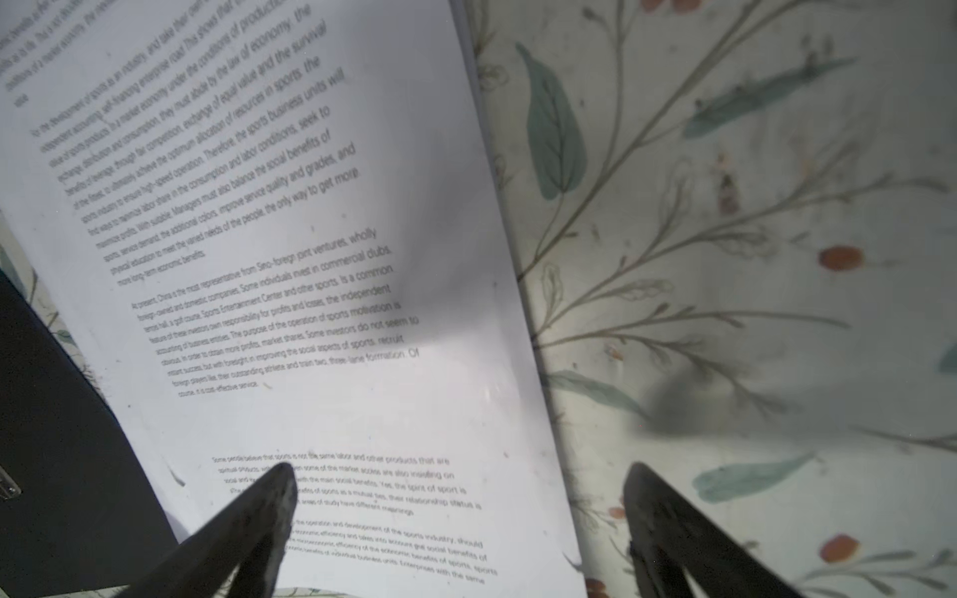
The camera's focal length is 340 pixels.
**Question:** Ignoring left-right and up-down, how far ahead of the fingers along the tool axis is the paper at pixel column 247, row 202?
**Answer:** about 58 mm

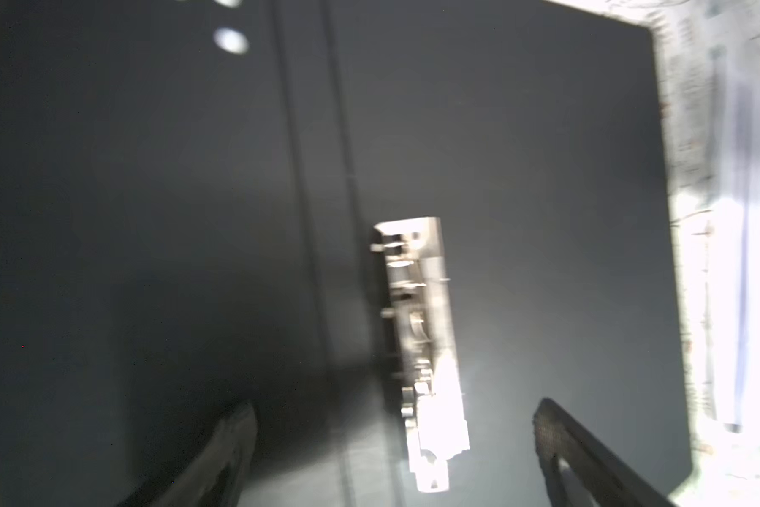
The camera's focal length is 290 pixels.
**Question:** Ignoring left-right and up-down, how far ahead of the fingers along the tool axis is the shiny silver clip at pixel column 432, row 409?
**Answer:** about 22 mm

